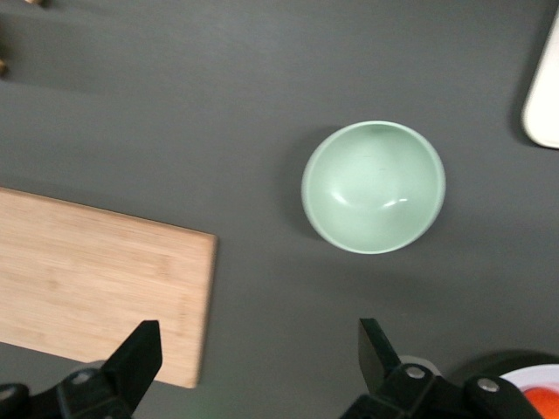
- How far are the gripper fingertips from the cutting board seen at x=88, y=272? (Unit: inches) Roughly is fine. Number only.
= 15
